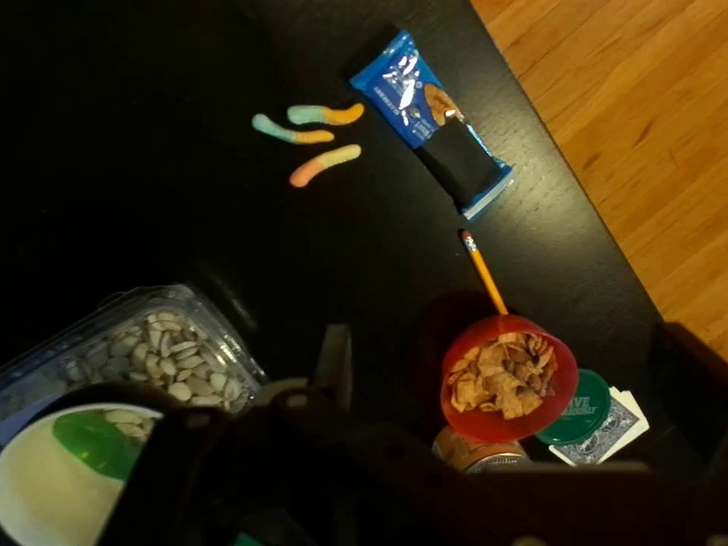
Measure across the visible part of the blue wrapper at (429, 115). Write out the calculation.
Actual span ~ 13.6 cm
Edges: (378, 56), (497, 195)
Span in pixels = sqrt((497 - 378)**2 + (195 - 56)**2) = 183 px
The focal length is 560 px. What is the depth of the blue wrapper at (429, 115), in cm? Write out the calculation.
Depth = focal length * actual span / span in pixels = 560 * 13.6 / 183 = 41.6 cm
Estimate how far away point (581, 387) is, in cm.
53.8
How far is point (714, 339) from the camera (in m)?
1.591
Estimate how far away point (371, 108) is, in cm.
40.2
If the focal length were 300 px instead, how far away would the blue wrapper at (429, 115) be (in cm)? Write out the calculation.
Depth = focal length * actual span / span in pixels = 300 * 13.6 / 183 = 22.3 cm
